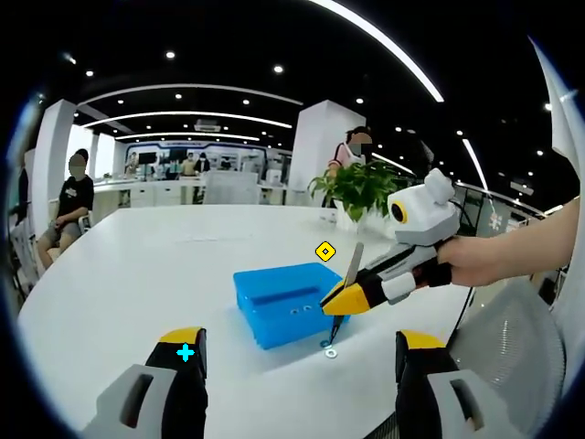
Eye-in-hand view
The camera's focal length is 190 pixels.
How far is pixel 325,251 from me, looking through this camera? 57.6 centimeters.
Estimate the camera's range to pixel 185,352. 6.5 centimeters.
